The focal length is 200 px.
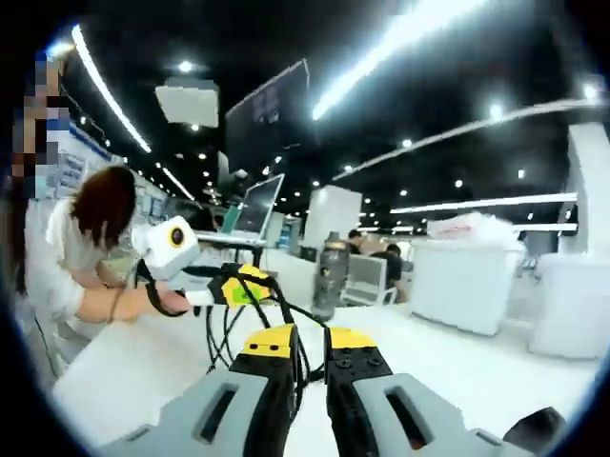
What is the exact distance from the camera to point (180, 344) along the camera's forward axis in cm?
22.9

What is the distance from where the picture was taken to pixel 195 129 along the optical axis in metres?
2.977

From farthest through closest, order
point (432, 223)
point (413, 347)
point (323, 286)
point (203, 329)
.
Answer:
point (432, 223)
point (323, 286)
point (413, 347)
point (203, 329)

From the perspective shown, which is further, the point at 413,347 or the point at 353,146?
the point at 353,146

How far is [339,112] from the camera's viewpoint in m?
2.696

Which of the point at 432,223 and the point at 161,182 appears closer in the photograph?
the point at 432,223

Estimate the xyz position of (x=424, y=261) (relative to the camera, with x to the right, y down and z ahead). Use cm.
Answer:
(38.3, 11.4, 63.0)

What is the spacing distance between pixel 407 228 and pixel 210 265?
5930mm

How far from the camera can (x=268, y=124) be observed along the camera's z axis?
28.38 inches

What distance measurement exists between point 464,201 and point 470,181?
37.87 inches

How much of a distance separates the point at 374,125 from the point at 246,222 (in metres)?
2.837

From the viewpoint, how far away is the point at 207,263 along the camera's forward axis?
0.238 metres

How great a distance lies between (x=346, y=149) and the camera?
11.964 feet

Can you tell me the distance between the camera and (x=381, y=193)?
5.191 metres

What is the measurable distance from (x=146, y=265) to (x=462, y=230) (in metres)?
0.769

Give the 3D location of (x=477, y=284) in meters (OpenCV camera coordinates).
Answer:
(0.473, 0.162, 0.434)

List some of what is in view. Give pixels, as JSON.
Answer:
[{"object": "thin black cable", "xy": [226, 328]}, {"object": "white desk", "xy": [496, 381]}]

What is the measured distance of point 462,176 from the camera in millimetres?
3205
